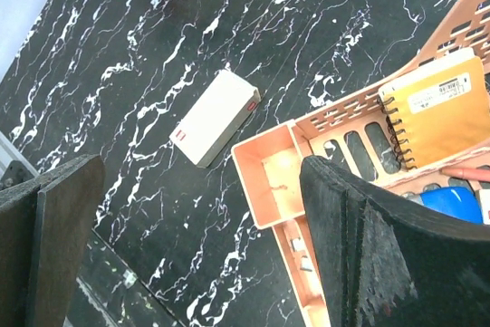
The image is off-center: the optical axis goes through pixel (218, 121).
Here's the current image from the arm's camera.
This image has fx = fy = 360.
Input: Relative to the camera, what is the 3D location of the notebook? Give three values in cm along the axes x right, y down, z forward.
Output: (19.0, -1.3, 30.8)
